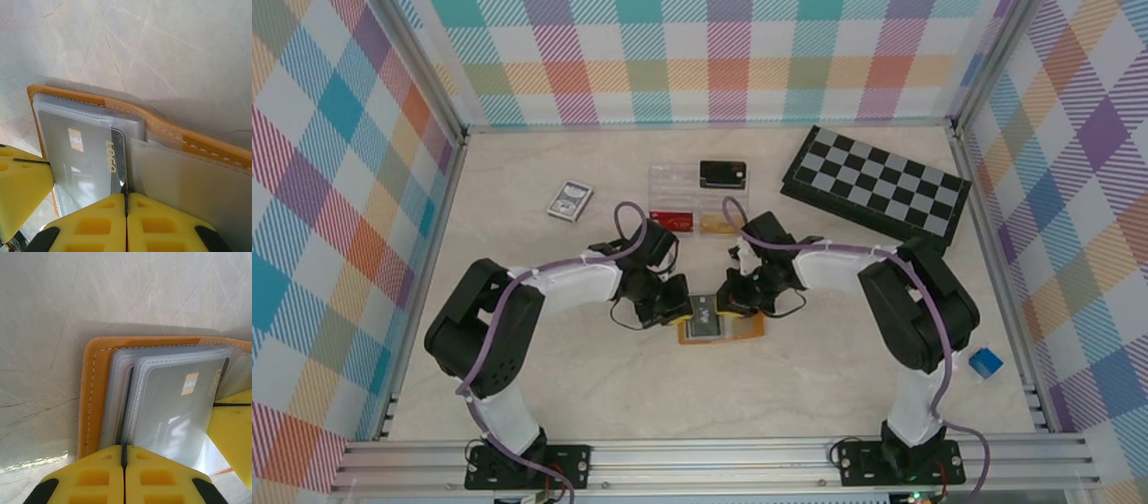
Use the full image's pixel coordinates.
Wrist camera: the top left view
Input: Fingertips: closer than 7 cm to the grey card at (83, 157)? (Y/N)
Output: Y
